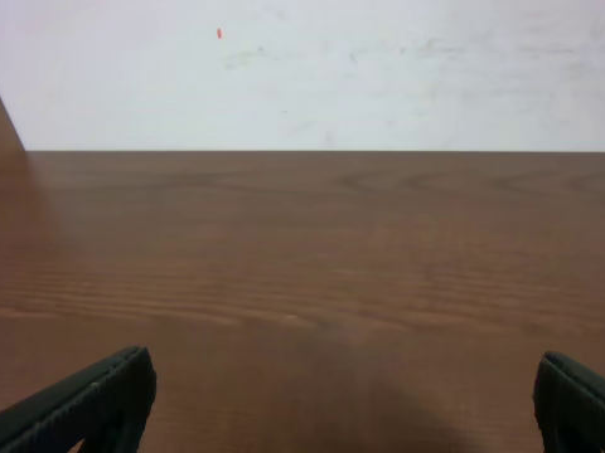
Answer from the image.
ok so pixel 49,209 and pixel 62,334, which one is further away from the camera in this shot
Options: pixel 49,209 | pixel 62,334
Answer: pixel 49,209
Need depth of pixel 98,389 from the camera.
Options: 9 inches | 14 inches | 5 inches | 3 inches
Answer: 3 inches
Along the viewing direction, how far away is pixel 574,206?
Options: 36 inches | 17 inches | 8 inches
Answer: 17 inches
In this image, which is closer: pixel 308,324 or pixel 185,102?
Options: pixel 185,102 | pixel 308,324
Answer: pixel 308,324
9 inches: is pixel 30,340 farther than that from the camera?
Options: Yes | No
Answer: Yes
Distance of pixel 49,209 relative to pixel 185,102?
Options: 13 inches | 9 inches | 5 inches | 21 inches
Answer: 9 inches
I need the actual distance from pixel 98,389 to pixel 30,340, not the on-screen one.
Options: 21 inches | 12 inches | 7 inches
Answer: 12 inches
